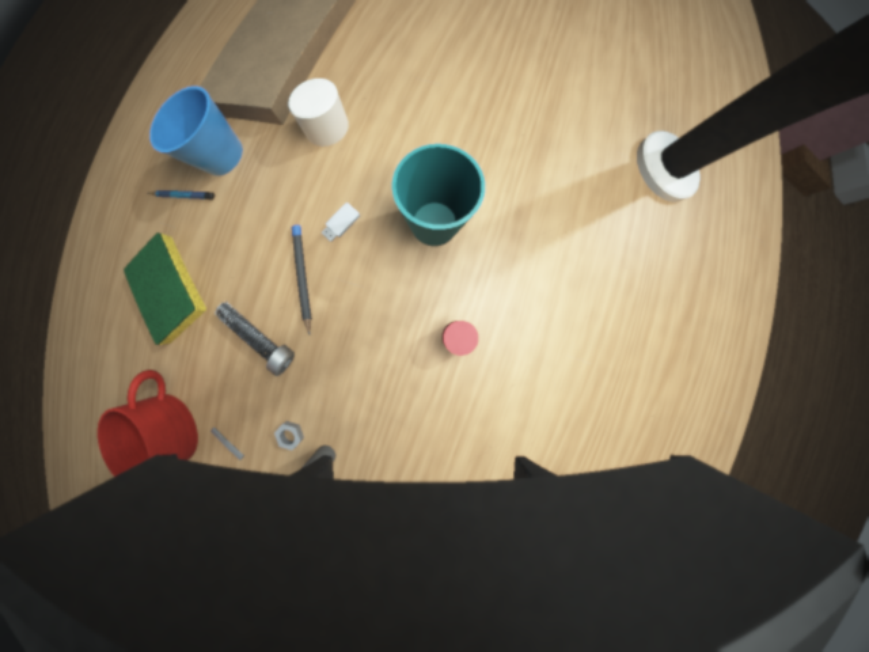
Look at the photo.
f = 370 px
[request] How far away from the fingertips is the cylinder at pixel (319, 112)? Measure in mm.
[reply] 316
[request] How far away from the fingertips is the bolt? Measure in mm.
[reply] 269
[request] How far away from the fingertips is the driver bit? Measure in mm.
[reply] 323
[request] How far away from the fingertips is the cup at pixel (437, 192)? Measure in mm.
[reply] 268
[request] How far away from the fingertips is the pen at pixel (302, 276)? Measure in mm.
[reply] 272
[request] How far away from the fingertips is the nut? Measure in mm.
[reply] 276
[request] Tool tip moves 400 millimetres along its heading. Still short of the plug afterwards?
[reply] no
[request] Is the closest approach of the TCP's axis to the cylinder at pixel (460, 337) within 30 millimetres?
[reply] no
